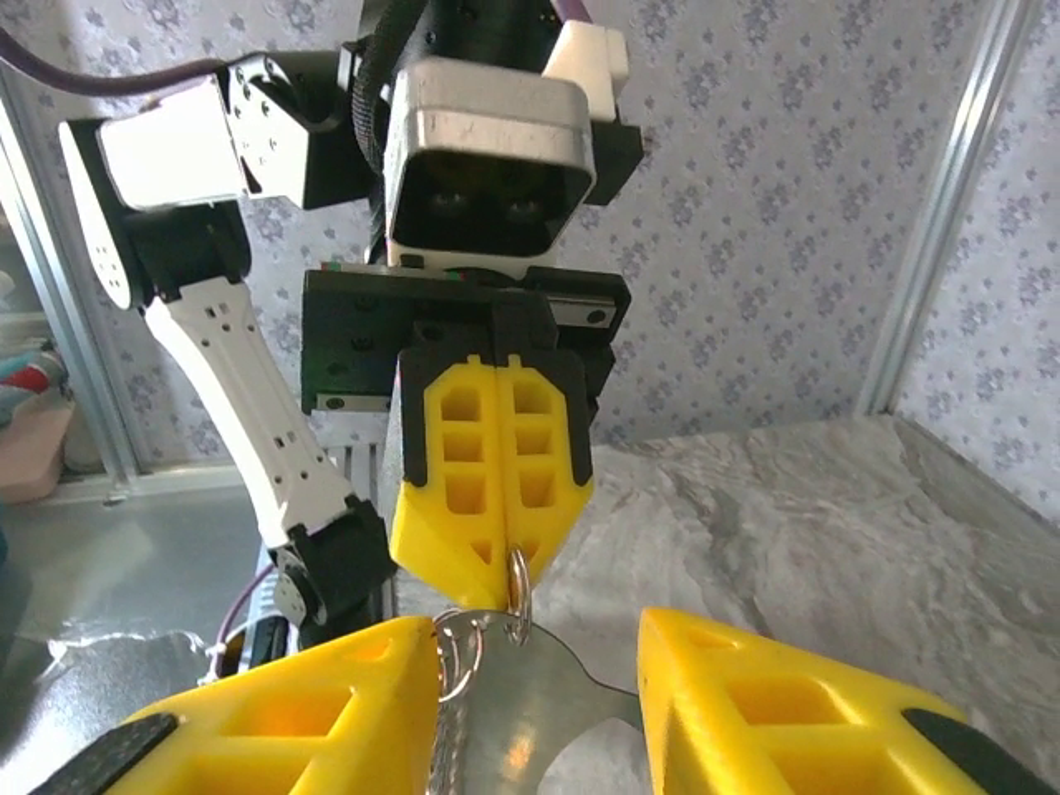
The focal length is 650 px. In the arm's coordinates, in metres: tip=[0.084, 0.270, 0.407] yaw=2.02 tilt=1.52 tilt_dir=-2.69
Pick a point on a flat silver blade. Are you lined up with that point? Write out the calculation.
Flat silver blade: at (555, 721)
Spot straight below the gripper: below the image
Gap right in the image ≈ 0.005 m
Gap up in the image ≈ 0.026 m
Image right, in the arm's axes = (cos(yaw), sin(yaw)) = (cos(2.02), sin(2.02)) = (-0.434, 0.901)
Image up, in the arm's axes = (-sin(yaw), cos(yaw)) = (-0.901, -0.434)
Move = gap right · image right + gap up · image up = 0.005 · (-0.434, 0.901) + 0.026 · (-0.901, -0.434) = (-0.026, -0.007) m
Target = tip + move = (0.084, 0.270) + (-0.026, -0.007) = (0.058, 0.263) m
Distance to move = √((-0.026)² + (-0.007)²) = 0.027 m
Lined up (within 0.02 m)? 0.027 ≥ 0.02, so no
